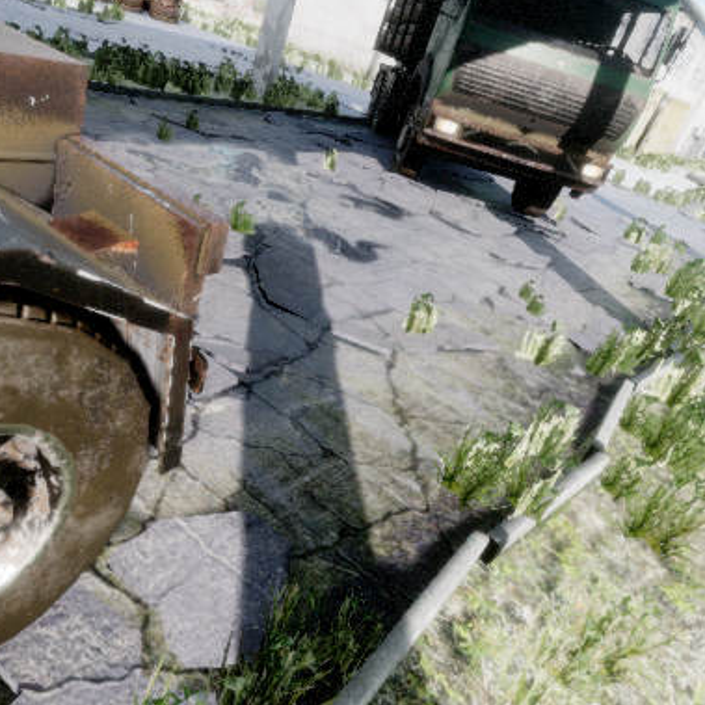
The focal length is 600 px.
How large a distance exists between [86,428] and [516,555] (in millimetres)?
2332

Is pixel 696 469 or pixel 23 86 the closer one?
pixel 23 86

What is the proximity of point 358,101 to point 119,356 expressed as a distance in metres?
21.0

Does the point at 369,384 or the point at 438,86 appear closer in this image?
the point at 369,384

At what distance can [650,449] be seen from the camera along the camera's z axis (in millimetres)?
4555

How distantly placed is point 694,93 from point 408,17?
155 ft

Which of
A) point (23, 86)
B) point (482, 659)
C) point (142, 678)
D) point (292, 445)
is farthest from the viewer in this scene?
point (292, 445)

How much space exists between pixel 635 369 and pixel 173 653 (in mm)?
5311

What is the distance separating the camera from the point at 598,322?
6.94 meters

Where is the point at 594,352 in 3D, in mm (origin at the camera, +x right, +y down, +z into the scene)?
(2063, 5, 5535)

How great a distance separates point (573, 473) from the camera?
3.71 metres

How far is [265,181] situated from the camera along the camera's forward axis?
7.83 metres

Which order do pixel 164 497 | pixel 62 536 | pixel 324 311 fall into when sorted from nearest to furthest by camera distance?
pixel 62 536 → pixel 164 497 → pixel 324 311

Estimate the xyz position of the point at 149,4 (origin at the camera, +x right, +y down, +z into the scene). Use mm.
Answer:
(-9536, -16214, 26984)

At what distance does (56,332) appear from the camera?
4.27 ft

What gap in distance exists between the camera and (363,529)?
9.40ft

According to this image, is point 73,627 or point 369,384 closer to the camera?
point 73,627

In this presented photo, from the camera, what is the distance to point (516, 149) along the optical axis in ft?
30.4

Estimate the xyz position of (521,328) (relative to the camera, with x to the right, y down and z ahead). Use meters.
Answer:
(1.60, -0.23, 6.06)

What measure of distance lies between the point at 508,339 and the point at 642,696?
343cm

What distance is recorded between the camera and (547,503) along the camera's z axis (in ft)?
10.1

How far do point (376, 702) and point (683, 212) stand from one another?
2012 cm

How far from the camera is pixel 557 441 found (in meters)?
3.89
